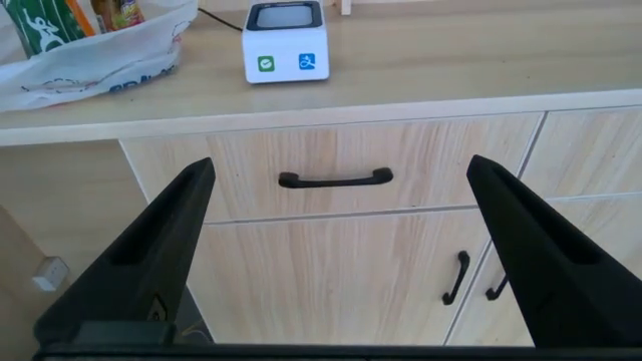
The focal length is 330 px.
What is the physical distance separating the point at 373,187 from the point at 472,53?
0.232 meters

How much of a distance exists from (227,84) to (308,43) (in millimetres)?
109

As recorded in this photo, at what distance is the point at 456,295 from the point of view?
59.0 cm

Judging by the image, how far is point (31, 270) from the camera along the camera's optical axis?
109.0 centimetres

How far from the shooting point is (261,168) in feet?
1.228

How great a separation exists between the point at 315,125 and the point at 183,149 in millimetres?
142

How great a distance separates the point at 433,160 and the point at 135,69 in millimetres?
370

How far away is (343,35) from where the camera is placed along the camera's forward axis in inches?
20.33

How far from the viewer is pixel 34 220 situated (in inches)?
39.76

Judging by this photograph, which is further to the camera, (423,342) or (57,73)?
(423,342)

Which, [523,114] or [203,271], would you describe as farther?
[203,271]

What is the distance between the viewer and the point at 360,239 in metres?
0.475

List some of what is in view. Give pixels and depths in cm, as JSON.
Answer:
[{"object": "scanner", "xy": [286, 42], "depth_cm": 35.4}]

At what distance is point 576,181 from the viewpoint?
44.9 cm

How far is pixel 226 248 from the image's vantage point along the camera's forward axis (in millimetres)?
460

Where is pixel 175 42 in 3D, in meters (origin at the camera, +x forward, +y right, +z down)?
(0.432, -0.192, -0.188)

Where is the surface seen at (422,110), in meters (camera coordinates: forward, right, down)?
(0.345, 0.108, -0.077)

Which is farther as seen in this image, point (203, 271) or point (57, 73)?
point (203, 271)
